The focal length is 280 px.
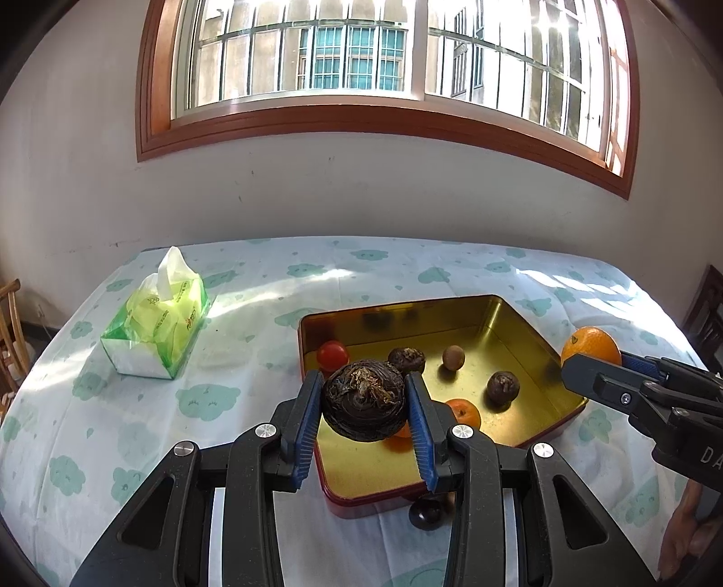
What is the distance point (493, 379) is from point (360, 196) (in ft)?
1.714

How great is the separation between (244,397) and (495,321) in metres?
0.296

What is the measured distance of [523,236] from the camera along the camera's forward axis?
677 mm

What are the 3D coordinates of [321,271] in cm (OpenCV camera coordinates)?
(-6.6, -5.5, 43.5)

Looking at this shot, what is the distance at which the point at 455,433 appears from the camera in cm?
7.7

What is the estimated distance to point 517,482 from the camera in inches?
2.43

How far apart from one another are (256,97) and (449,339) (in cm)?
77.7

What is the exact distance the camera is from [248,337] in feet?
0.981

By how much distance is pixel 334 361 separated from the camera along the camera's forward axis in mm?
255

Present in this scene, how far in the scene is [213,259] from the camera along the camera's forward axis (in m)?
0.458

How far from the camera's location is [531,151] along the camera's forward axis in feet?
1.756

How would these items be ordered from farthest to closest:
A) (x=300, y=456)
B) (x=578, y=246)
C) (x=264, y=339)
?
1. (x=578, y=246)
2. (x=264, y=339)
3. (x=300, y=456)

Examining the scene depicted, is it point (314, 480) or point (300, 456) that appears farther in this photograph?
point (314, 480)

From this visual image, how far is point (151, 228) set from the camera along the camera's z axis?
0.627 meters

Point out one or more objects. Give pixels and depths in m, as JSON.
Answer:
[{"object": "tan longan", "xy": [453, 356], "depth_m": 0.267}, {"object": "gold tin tray", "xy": [406, 309], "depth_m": 0.291}, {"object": "small tangerine", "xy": [462, 411], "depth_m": 0.196}, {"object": "green tissue pack", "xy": [158, 325], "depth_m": 0.229}, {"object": "cherry tomato", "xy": [332, 356], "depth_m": 0.255}]

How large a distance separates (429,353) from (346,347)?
0.299 feet

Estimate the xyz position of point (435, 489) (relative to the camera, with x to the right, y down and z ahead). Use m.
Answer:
(0.021, 0.053, 0.065)

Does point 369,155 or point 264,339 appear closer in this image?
point 264,339
